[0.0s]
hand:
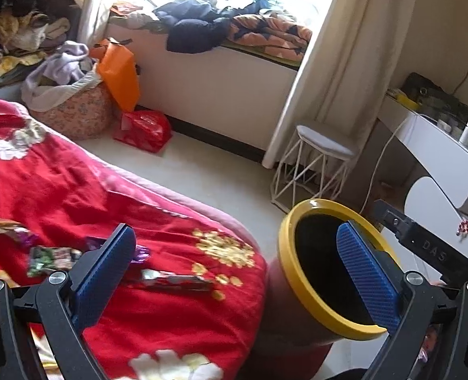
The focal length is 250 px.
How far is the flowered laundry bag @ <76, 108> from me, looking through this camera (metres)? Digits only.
1.105
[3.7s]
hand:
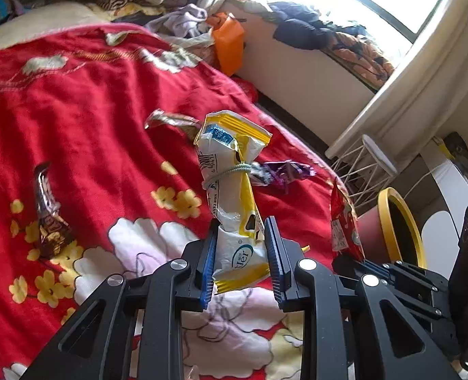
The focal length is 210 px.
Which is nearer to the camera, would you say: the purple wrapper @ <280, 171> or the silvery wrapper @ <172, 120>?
silvery wrapper
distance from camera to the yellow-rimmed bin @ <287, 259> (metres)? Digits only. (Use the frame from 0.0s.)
0.310
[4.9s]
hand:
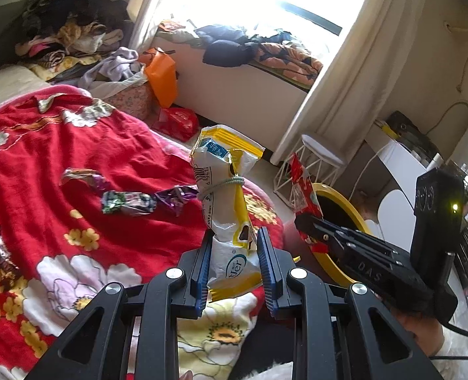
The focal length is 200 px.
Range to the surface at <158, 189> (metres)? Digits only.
0.295
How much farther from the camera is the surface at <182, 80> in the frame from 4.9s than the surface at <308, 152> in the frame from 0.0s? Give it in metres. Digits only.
0.246
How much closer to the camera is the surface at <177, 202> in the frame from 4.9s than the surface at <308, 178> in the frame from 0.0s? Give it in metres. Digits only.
1.227
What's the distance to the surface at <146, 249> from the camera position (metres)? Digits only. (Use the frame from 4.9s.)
0.228
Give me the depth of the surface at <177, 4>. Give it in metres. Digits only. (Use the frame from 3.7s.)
1.082
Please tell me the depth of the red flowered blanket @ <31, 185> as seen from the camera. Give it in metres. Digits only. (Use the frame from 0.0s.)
0.278
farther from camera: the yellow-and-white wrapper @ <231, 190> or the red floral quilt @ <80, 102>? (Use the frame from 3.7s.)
red floral quilt
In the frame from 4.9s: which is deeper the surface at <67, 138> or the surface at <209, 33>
surface at <209, 33>
